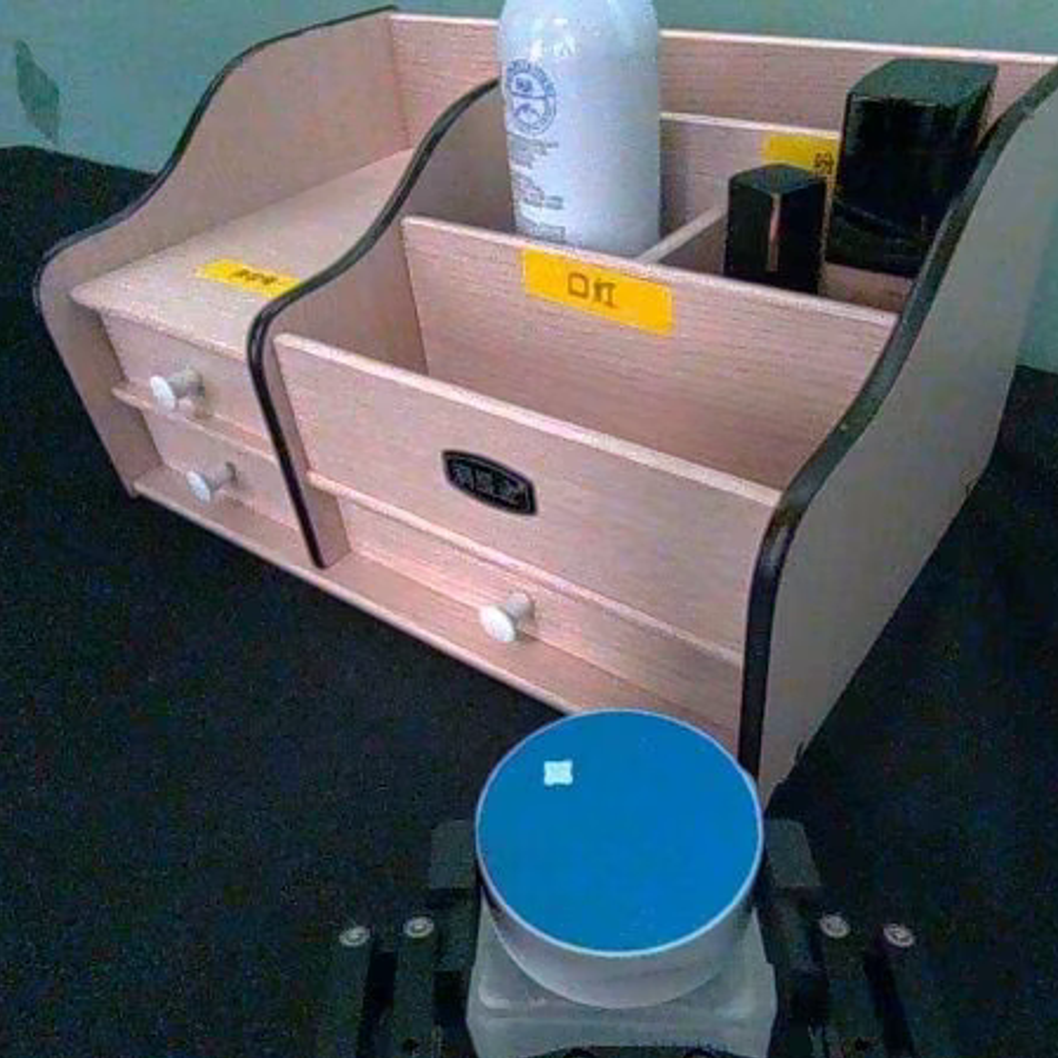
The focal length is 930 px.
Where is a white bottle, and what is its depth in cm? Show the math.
Location: (578, 71)
Edge pixels: (508, 129), (659, 127)
Size in pixels = √((659 - 508)² + (129 - 127)²) = 151 px
Real size ≈ 4.2 cm
Distance from the camera = focal length × real size / size in pixels = 930 × 4.2 / 151 = 25.9 cm
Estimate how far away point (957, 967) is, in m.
0.204
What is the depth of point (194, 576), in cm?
32.7
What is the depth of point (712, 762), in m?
0.150
